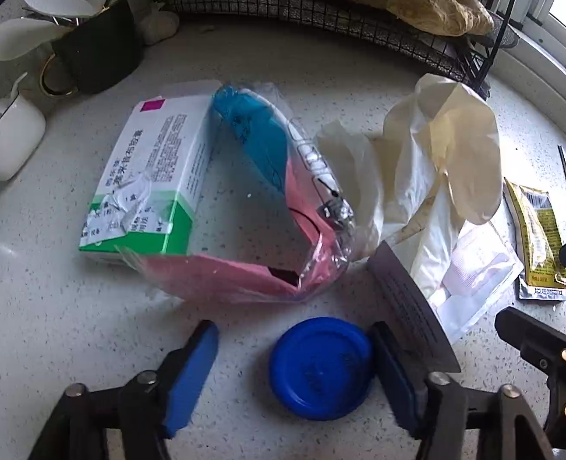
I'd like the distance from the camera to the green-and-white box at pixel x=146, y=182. 4.9 inches
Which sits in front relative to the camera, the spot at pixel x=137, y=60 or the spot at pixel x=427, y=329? the spot at pixel x=427, y=329
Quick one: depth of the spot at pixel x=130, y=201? 4.7 inches
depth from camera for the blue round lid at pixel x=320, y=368 3.8 inches
